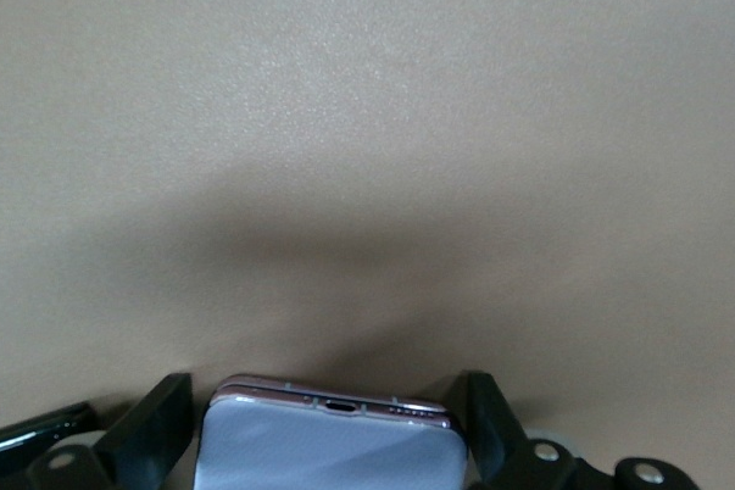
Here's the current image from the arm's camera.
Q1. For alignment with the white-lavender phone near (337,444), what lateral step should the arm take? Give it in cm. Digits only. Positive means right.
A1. 0.5

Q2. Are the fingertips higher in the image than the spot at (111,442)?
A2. yes

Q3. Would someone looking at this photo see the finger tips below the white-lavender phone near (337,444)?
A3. no

